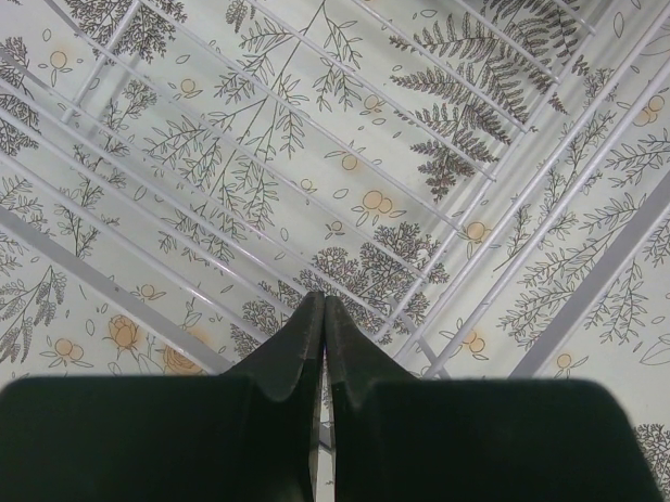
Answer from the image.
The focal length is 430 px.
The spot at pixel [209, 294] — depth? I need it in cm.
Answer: The camera is 24.4 cm from the spot at pixel [209, 294].
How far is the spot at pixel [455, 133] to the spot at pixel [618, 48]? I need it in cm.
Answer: roughly 9.5 cm
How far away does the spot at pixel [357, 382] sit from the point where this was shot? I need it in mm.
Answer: 74 mm or so.
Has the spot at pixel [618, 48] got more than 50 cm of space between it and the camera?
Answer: nope
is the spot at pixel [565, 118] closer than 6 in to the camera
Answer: nope
